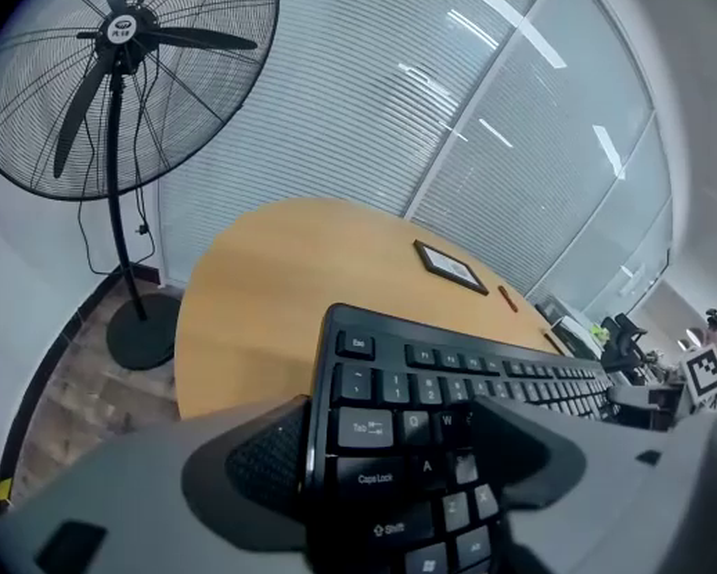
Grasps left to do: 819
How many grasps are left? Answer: 819 grasps
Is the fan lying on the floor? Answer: No, the fan is standing upright on its round base.
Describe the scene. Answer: A gripper holds a black keyboard by one end above a light wooden table with a rounded edge. A dark framed item and a small reddish object lie on the table. A large black fan stands to the left, in front of a wall of glass panels with blinds.
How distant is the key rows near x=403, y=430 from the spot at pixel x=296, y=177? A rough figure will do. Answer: Estimated: 83 centimetres.
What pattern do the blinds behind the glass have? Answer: They have a pattern of thin, closely spaced parallel lines.
